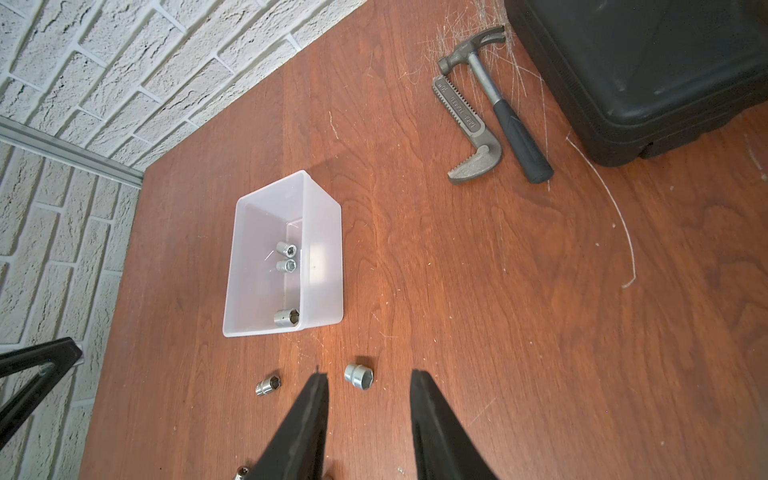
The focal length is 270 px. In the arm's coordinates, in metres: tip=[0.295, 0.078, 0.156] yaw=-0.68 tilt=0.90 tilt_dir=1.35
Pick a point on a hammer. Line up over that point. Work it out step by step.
Hammer: pixel (495, 100)
Spot straight below the gripper: (464, 356)
Gap right in the image ≈ 0.052 m
Gap up in the image ≈ 0.206 m
Image right, in the arm's axes = (cos(yaw), sin(yaw)) = (cos(-0.68), sin(-0.68)) = (0.778, -0.629)
Image up, in the arm's axes = (-sin(yaw), cos(yaw)) = (0.629, 0.778)
Move = gap right * image right + gap up * image up = 0.052 * (0.778, -0.629) + 0.206 * (0.629, 0.778) = (0.170, 0.128) m
Goal = tip + move = (0.295, 0.078) + (0.170, 0.128) = (0.465, 0.206) m
Distance to move = sqrt(0.170^2 + 0.128^2) = 0.213 m
Lined up to begin with (within 0.02 m)? 0.213 >= 0.02, so no
